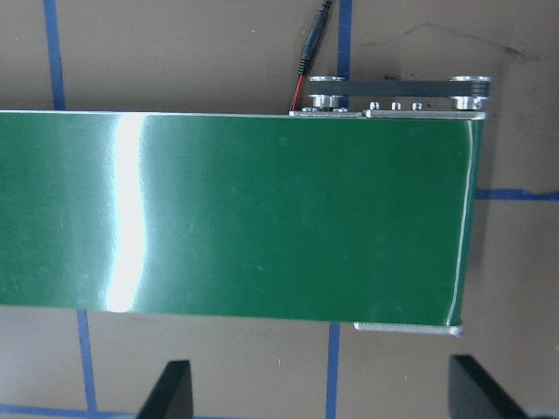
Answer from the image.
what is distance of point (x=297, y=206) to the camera About 30.0 cm.
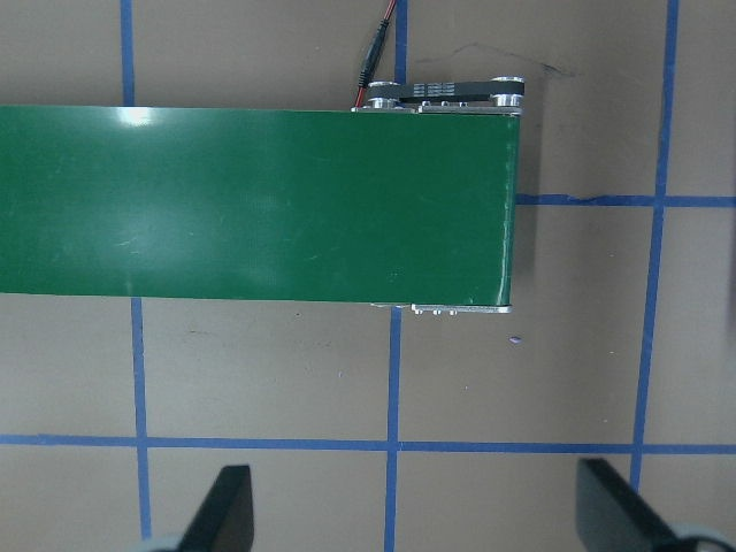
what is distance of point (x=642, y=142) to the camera About 48.2 cm.
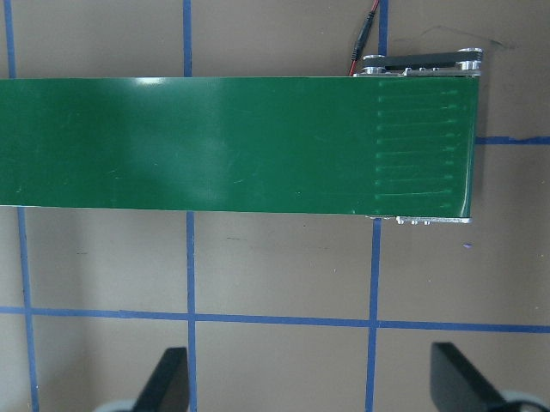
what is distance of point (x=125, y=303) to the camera About 55.7 cm.
